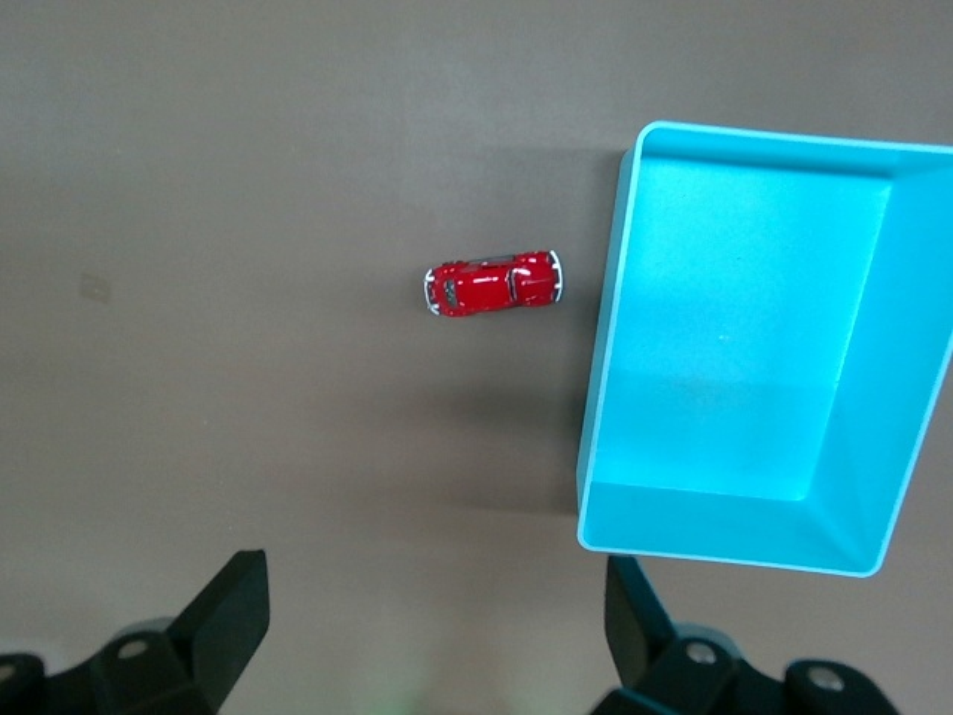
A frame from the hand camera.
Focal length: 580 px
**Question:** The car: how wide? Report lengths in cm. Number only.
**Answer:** 4.4

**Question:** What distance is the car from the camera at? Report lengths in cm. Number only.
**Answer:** 47.2

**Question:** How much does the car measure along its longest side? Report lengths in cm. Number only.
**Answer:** 11.7

